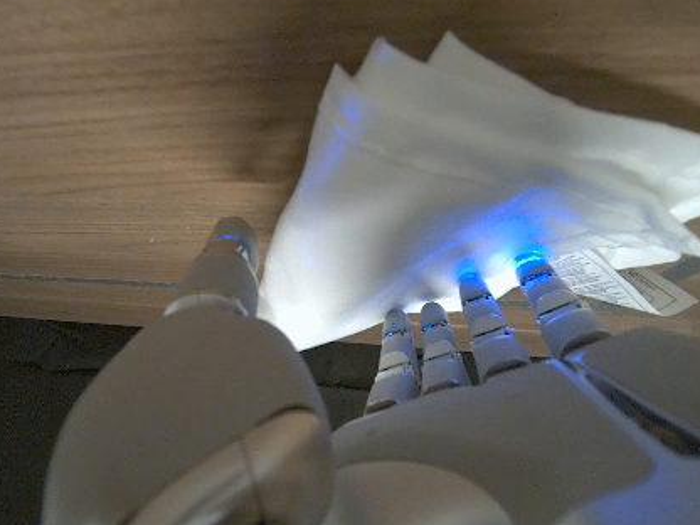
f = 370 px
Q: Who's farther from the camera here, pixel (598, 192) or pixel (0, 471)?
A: Pixel (0, 471)
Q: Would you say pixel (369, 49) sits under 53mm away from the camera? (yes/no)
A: No
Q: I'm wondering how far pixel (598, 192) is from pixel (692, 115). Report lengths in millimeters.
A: 29mm
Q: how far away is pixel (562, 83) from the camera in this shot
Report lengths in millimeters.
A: 103mm
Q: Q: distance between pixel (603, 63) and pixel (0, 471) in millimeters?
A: 1082mm
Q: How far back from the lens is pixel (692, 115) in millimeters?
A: 113mm
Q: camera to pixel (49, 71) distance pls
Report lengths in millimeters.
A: 119mm
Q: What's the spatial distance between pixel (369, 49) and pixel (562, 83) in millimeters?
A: 52mm
